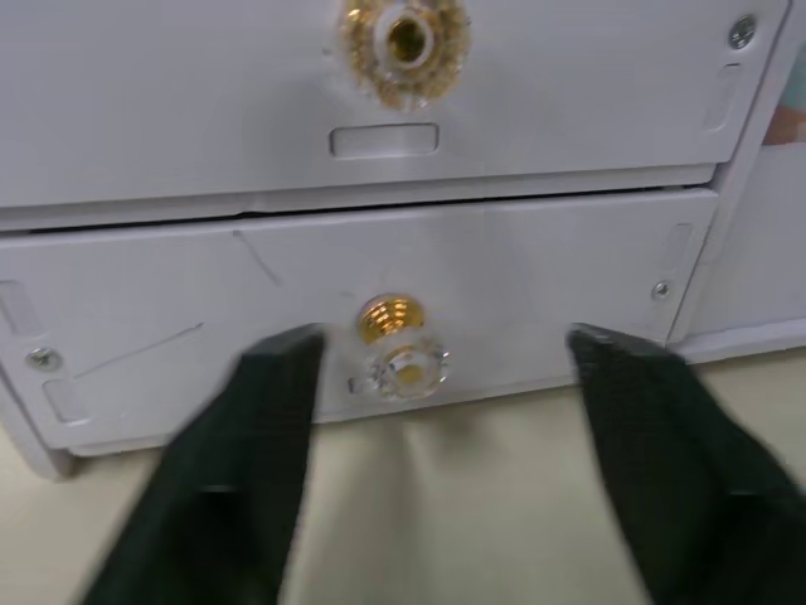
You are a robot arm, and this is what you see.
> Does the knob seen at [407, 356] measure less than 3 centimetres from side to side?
Yes.
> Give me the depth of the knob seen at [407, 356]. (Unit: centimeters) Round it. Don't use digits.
Ten centimetres.
